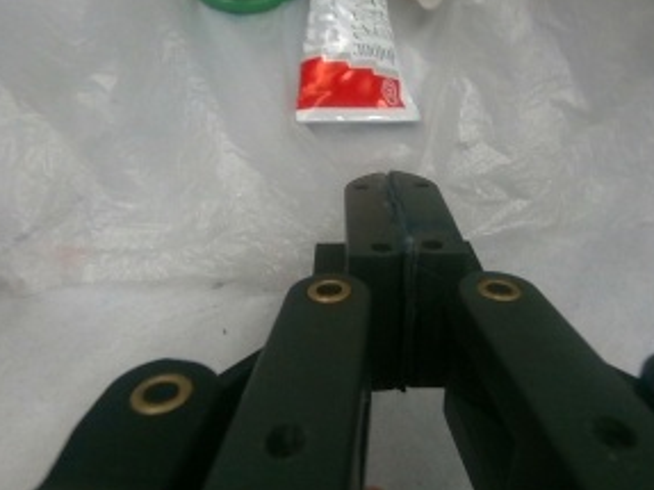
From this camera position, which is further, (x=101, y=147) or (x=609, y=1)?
(x=609, y=1)

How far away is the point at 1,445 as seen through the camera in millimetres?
101

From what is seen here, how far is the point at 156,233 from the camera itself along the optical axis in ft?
0.409

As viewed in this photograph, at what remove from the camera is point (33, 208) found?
130 mm

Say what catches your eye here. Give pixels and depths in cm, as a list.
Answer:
- red-and-white tube (352,53): 14.1 cm

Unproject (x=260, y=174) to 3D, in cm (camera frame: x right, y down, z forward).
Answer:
(-1.7, -1.9, 13.2)

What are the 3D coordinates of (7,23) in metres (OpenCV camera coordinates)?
(-0.101, -0.070, 0.164)

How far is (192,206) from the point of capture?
12.8 centimetres

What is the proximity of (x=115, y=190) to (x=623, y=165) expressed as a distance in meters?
0.135

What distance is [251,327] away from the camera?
108 mm

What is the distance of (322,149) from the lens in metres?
0.136

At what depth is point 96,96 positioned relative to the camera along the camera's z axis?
0.148 m

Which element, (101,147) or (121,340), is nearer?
(121,340)

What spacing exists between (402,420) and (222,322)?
44mm

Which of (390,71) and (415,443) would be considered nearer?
(415,443)

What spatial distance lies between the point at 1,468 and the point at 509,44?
17.0 centimetres

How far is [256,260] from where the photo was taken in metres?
0.120

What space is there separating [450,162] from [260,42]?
72 mm
